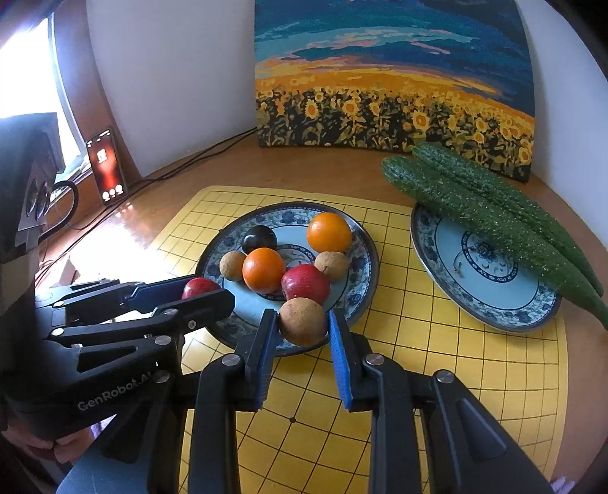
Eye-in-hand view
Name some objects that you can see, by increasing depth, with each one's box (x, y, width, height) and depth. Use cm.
1. red apple: [181, 277, 40, 22]; 13.5 cm
2. red apple: [281, 264, 49, 41]; 14.4 cm
3. blue and white plate: [411, 203, 150, 130]; 14.6 cm
4. orange fruit: [242, 247, 43, 47]; 15.7 cm
5. blue and white plate: [195, 202, 184, 154]; 16.1 cm
6. orange fruit: [307, 212, 45, 41]; 17.1 cm
7. dark purple plum: [241, 225, 36, 30]; 18.4 cm

